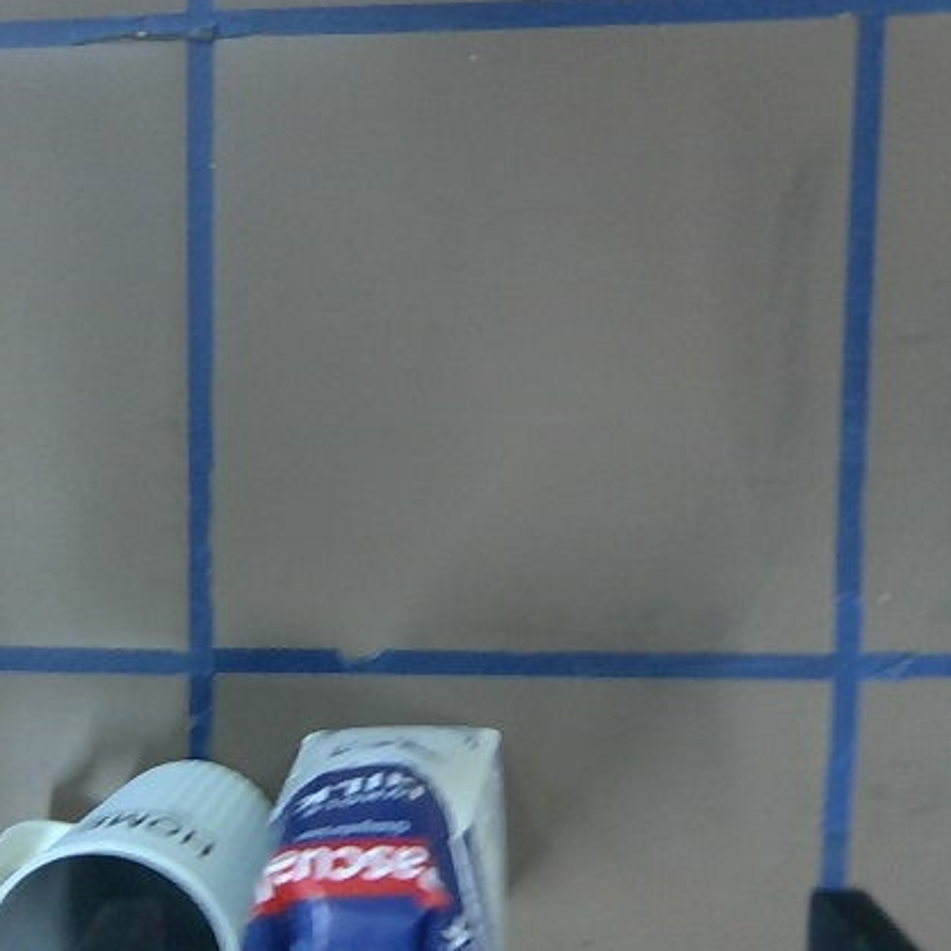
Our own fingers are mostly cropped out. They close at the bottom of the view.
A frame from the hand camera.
The off-center distance of the cup at (179, 838) from the gripper centerline is 3.3 inches to the left.
The distance from the camera to the cup at (179, 838) is 13.4 inches.
